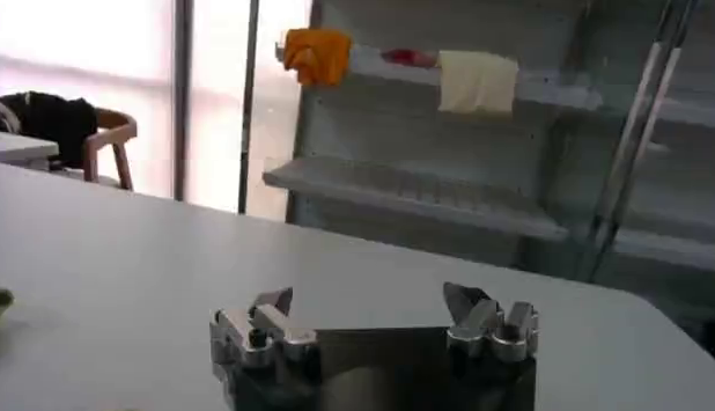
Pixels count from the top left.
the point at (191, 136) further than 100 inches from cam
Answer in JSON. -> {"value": false}
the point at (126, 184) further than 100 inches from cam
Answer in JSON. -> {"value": false}
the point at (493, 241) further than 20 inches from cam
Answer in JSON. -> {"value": true}
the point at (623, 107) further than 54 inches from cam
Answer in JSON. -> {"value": false}
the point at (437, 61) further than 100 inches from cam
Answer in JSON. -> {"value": false}
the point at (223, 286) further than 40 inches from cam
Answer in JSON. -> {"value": false}
